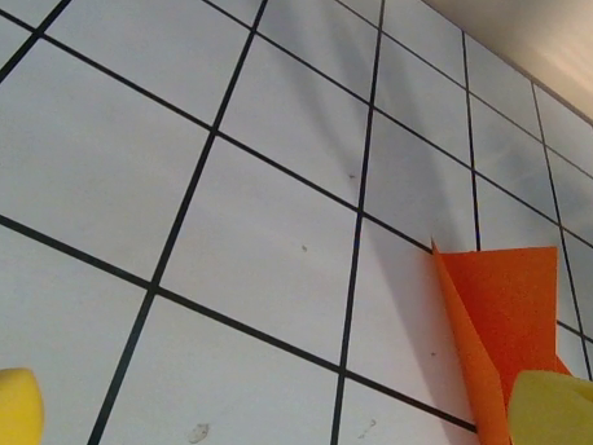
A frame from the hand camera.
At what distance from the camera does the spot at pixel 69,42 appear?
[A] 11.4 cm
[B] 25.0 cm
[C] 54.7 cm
[B]
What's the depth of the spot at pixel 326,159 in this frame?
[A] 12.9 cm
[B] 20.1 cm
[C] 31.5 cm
[C]
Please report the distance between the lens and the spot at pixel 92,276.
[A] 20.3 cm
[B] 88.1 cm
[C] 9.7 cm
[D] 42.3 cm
[A]
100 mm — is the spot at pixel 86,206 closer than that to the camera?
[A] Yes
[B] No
[B]
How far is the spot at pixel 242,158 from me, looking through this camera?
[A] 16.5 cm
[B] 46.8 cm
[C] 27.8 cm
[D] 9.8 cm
[C]
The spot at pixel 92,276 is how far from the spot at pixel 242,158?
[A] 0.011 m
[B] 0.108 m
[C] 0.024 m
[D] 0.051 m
[B]
